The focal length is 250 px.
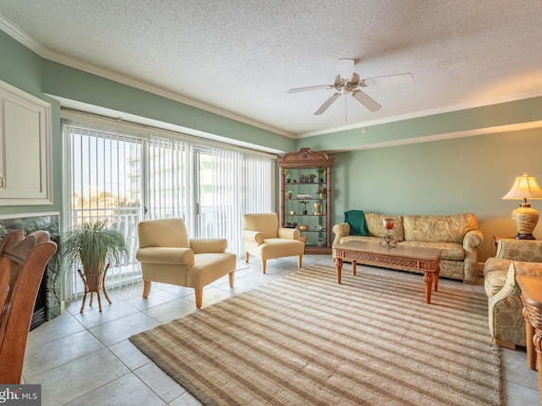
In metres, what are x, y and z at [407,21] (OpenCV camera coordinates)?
(1.06, -1.41, 1.89)

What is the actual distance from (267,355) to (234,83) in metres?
2.87

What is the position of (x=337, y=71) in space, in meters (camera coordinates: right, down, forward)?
(0.73, -1.42, 2.67)

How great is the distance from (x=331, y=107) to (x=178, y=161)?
97.7 inches

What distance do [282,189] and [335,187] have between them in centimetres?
118

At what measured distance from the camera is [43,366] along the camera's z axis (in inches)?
70.9

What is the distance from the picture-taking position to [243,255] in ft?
16.2

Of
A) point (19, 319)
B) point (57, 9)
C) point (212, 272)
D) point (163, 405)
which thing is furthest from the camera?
point (212, 272)

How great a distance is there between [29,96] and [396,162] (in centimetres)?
510

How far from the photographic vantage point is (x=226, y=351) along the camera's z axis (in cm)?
192

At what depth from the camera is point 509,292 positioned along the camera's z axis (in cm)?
177

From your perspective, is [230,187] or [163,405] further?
[230,187]

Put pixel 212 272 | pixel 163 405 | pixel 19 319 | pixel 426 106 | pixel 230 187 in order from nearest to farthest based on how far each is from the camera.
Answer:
1. pixel 19 319
2. pixel 163 405
3. pixel 212 272
4. pixel 426 106
5. pixel 230 187

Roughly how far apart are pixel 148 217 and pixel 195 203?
79 cm

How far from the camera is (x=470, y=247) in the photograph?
3.31m

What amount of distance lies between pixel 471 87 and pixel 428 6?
1.91 metres

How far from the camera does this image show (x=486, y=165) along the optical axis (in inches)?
150

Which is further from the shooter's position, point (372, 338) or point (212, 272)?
point (212, 272)

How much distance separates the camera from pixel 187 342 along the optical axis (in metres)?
2.04

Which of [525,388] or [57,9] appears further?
[57,9]

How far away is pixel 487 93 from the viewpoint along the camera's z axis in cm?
318

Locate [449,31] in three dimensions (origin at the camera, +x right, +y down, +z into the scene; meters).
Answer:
(1.46, -1.41, 1.99)

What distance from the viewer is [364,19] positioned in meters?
1.88
